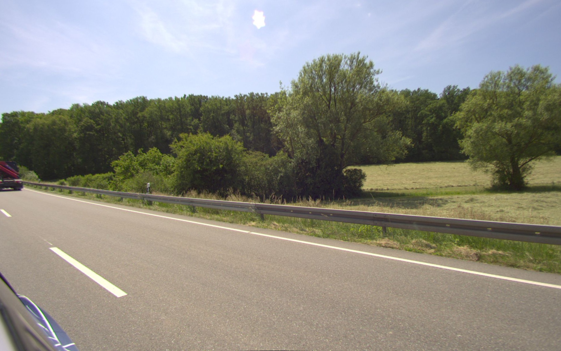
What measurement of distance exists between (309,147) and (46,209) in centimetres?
1989

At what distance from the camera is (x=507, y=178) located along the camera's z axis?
99.6 ft

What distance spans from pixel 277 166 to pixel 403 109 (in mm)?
12333

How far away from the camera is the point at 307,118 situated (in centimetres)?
2979

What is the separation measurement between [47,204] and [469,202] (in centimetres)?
2816

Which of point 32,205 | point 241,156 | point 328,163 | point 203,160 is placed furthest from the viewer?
point 241,156

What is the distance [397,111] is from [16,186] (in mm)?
40769

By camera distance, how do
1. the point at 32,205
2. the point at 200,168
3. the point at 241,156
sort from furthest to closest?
1. the point at 241,156
2. the point at 200,168
3. the point at 32,205

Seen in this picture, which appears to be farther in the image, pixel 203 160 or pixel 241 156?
pixel 241 156

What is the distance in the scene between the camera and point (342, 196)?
1170 inches

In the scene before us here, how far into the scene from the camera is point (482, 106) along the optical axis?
98.4 ft

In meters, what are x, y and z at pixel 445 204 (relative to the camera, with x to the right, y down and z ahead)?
(12.34, 2.12, 21.27)

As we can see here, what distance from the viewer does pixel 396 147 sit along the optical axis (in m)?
29.9

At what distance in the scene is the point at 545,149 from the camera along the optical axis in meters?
29.1

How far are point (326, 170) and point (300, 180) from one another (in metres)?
4.37

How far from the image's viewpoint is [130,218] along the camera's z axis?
35.4 feet

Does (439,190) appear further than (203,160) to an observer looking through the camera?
Yes

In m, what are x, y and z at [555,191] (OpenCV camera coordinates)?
(24.16, 1.44, 25.21)

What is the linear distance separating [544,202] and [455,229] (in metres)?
20.2

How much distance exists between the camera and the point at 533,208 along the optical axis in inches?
707

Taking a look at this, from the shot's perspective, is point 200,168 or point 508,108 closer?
point 200,168

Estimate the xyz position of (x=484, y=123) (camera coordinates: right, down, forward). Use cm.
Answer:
(2082, -497, 2915)

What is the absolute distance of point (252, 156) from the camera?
28.8 m
